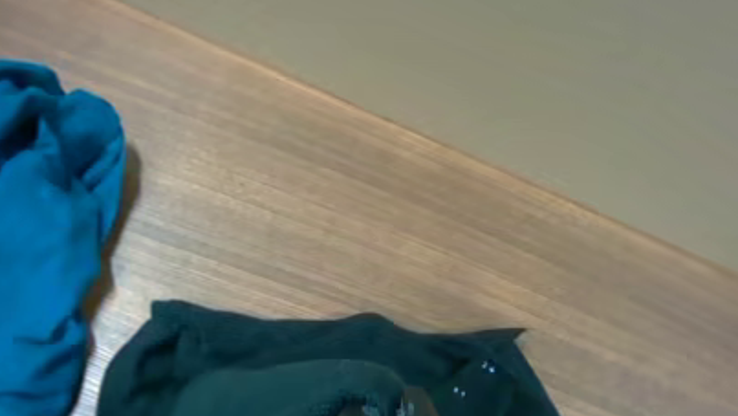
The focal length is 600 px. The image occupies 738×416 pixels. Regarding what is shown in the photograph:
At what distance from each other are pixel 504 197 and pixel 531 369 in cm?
20.0

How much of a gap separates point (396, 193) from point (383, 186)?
15mm

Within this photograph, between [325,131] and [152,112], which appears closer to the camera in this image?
[152,112]

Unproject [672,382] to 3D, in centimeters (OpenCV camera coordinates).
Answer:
(30.2, 17.3, 57.3)

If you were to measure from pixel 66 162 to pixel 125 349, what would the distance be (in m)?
0.153

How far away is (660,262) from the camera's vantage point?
2.168 ft

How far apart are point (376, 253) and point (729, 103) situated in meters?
0.353

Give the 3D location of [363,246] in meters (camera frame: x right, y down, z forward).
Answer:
(-0.004, 0.036, 0.564)

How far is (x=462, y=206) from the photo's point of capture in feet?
2.052

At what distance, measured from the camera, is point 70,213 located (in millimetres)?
455

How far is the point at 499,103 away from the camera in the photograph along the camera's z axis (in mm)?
606

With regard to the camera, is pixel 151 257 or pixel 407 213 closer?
pixel 151 257

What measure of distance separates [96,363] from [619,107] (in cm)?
50.6

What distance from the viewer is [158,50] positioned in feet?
2.070

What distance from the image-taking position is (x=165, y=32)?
649mm

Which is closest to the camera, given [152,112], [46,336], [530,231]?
[46,336]

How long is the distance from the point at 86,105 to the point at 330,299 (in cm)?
25.6

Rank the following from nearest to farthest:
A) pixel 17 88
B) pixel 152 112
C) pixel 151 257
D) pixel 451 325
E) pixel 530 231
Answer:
pixel 17 88
pixel 151 257
pixel 451 325
pixel 152 112
pixel 530 231

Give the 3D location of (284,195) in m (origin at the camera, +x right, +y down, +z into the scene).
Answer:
(-0.080, -0.012, 0.574)

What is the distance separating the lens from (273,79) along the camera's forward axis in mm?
653

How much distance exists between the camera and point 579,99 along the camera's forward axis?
1.874 feet

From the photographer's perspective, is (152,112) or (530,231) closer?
(152,112)

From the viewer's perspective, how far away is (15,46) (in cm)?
58.3
